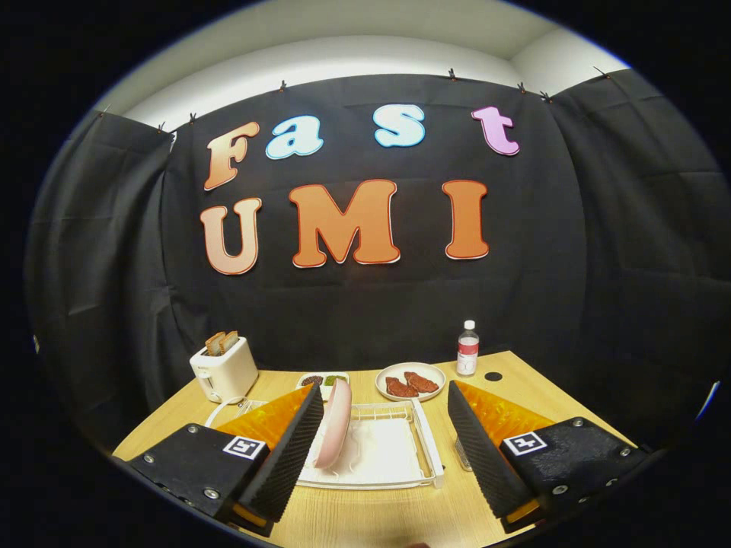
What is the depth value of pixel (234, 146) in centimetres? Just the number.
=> 73.8
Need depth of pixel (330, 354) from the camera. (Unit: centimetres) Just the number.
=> 79.5
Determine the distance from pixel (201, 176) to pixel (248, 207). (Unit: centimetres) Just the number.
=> 31.2
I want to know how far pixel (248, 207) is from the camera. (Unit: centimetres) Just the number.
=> 75.9
